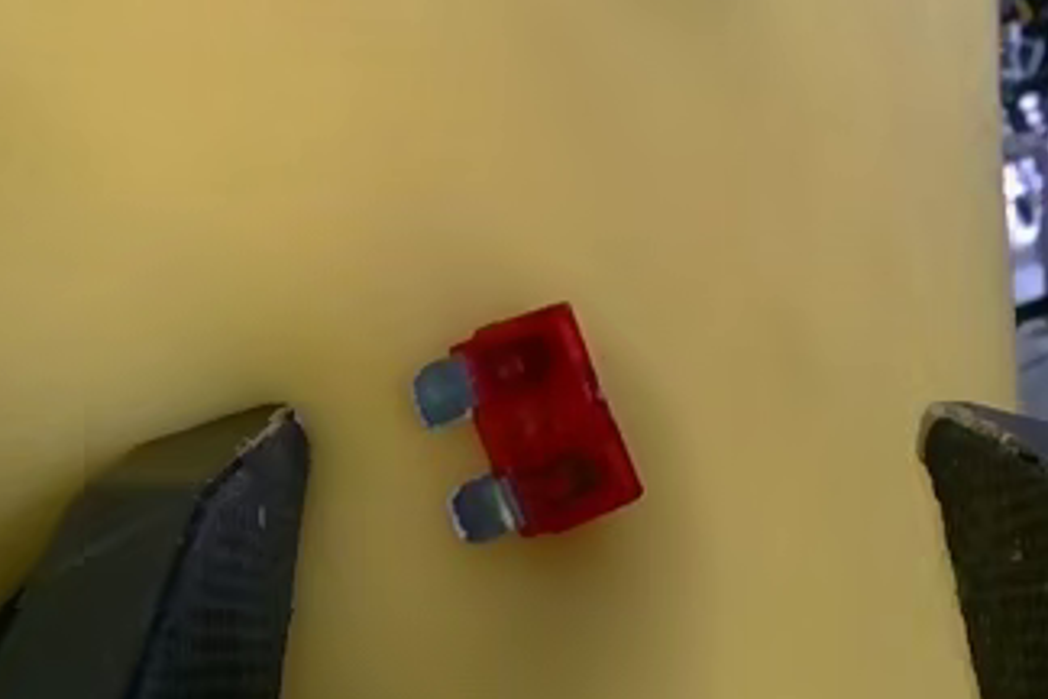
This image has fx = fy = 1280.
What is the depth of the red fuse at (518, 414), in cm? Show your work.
True size ≈ 1.7 cm
Opposite edges: (490, 329), (557, 532)
Size in the image = sqrt((557 - 490)^2 + (532 - 329)^2) = 214 px
Depth = focal length * true size / size in the image = 1280 * 1.7 / 214 = 10.2 cm
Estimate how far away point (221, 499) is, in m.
0.070
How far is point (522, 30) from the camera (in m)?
0.135
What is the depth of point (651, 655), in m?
0.116
